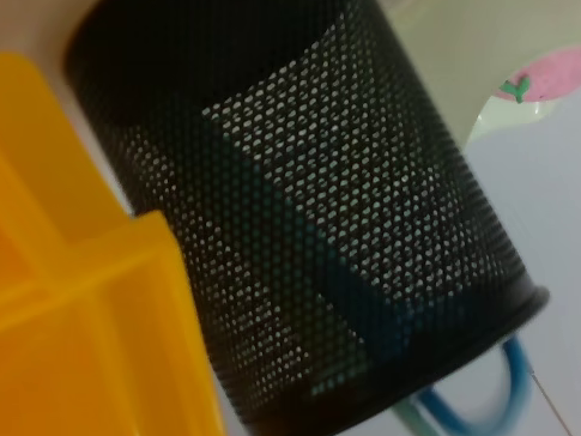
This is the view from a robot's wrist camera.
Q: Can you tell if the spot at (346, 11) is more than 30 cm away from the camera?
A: No
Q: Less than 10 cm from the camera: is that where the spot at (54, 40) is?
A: No
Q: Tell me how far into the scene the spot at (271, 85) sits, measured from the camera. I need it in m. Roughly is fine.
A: 0.16
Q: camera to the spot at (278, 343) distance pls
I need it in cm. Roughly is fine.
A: 15
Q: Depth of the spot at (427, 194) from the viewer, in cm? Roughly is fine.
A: 16
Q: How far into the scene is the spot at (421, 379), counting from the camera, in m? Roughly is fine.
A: 0.14
